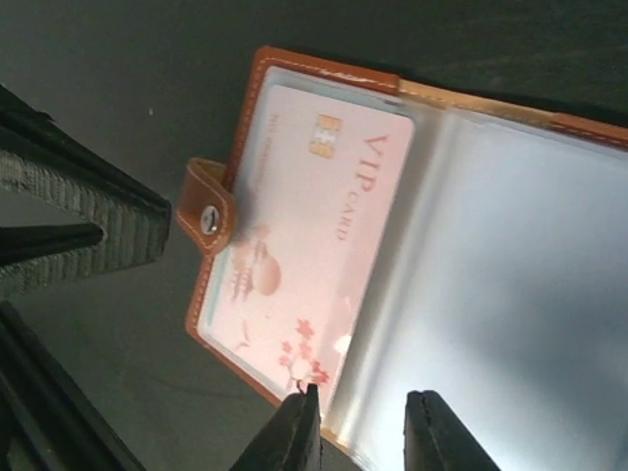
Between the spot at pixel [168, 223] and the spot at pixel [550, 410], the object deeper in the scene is the spot at pixel [168, 223].
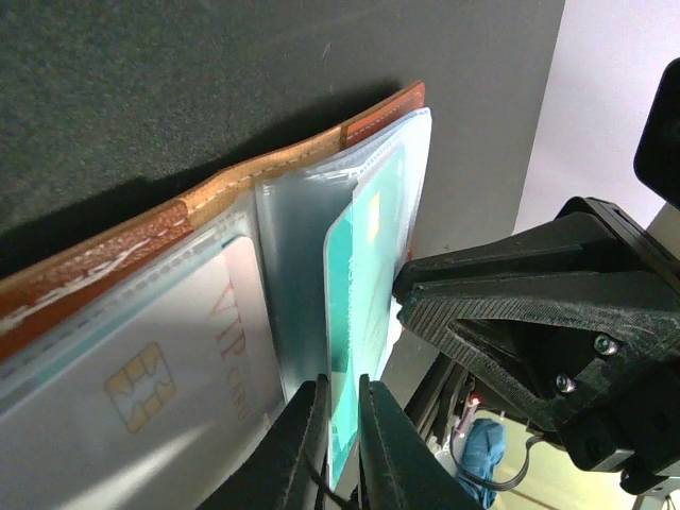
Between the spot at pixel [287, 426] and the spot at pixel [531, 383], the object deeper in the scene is the spot at pixel [531, 383].
